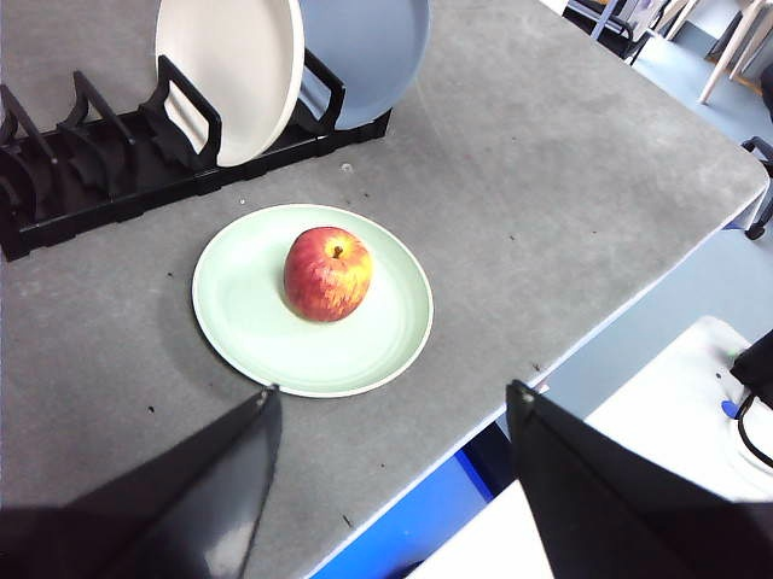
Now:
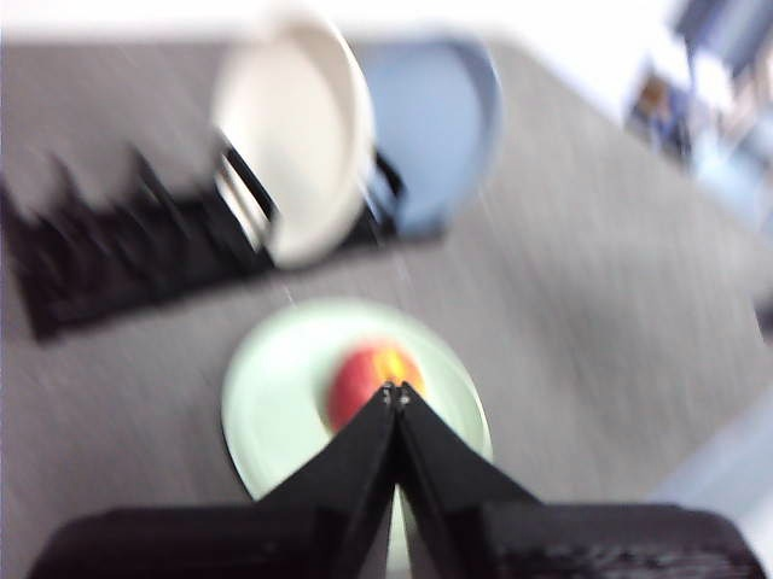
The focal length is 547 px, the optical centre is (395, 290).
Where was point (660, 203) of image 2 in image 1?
[593, 90]
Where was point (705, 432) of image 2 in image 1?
[629, 288]
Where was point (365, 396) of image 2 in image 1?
[317, 272]
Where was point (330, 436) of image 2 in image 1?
[292, 312]
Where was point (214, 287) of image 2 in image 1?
[169, 197]
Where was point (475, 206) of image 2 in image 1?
[415, 106]
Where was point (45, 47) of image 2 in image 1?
out of view
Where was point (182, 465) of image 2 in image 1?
[162, 348]
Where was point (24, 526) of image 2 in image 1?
[27, 408]
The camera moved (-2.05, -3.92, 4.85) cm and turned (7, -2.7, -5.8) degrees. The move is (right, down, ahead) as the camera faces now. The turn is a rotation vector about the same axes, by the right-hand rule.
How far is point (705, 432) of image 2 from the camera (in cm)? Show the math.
Match in image 1: (629, 288)
Lens distortion: small
With the camera's turn undone = (629, 288) rotated by (-7, 2.7, 5.8) degrees = (658, 382)
Shift in y = 382 − 432 = -50 px
Pixels from centre = 382 − 290 = 92 px
Depth = (focal length × move down − pixels from centre × move ahead) / shift = (547 × (-3.92) − 92 × 4.85) / (-50) = (-2144.24 − 446.2) / (-50) = -2590.44 / (-50) = 51.8 cm
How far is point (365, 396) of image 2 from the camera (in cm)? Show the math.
Match in image 1: (317, 272)
Lens distortion: small
With the camera's turn undone = (317, 272) rotated by (-7, 2.7, 5.8) degrees = (342, 332)
Shift in y = 332 − 396 = -64 px
Pixels from centre = 332 − 290 = 42 px
Depth = (focal length × move down − pixels from centre × move ahead) / shift = (547 × (-3.92) − 42 × 4.85) / (-64) = (-2144.24 − 203.7) / (-64) = -2347.94 / (-64) = 36.7 cm
